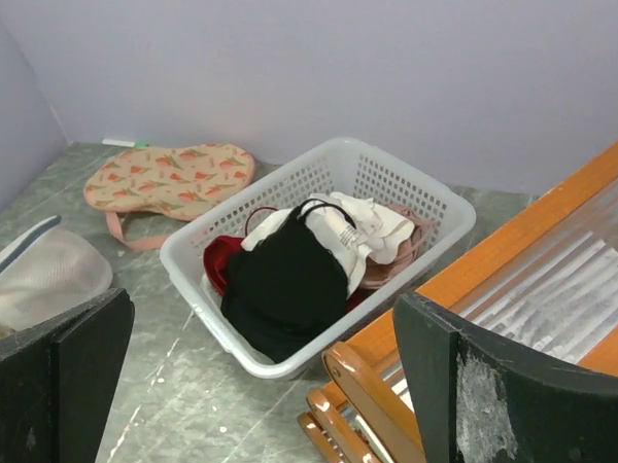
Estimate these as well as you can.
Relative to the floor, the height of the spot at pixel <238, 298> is 8.1 centimetres.
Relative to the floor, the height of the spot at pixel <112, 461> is 0.0 centimetres.
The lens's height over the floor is 52.1 centimetres.
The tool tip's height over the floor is 40.0 centimetres.
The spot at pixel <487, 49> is 22.4 centimetres above the floor.
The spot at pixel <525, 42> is 23.4 centimetres above the floor.
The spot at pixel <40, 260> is 11.9 centimetres above the floor.
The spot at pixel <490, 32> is 24.5 centimetres above the floor.
